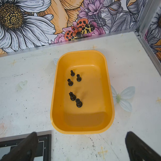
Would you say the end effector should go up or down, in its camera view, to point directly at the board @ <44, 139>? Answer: down
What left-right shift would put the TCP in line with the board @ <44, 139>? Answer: left: 10.1 cm
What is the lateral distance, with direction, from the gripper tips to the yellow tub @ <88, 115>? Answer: right: 2.2 cm
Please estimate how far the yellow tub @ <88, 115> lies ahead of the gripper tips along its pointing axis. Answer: 14.9 cm
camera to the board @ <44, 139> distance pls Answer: 25.3 cm
